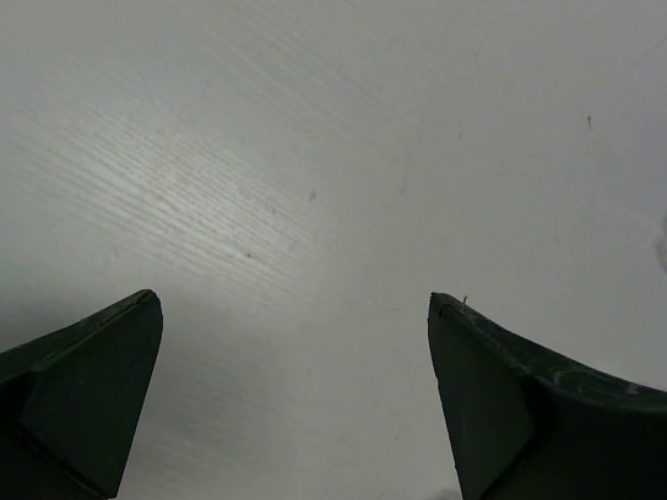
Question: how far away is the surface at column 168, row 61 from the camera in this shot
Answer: roughly 240 mm

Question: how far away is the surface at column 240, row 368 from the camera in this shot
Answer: roughly 258 mm

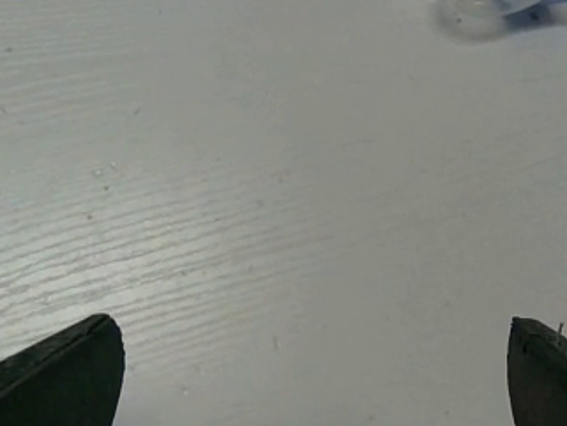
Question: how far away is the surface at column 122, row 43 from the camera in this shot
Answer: roughly 314 mm

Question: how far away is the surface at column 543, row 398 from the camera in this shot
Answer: roughly 117 mm

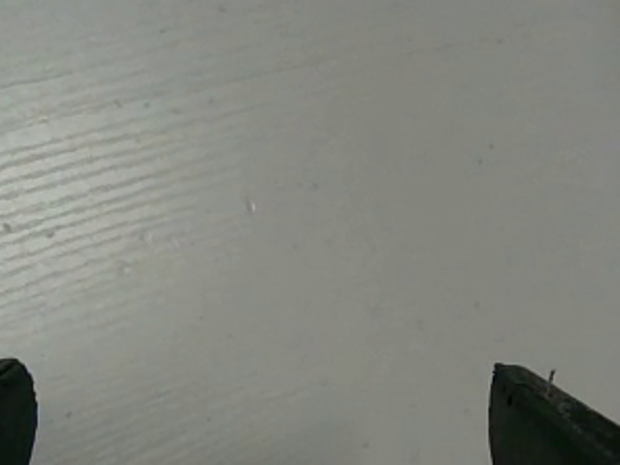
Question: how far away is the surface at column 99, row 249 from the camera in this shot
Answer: roughly 235 mm

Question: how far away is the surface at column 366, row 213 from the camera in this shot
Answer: roughly 276 mm

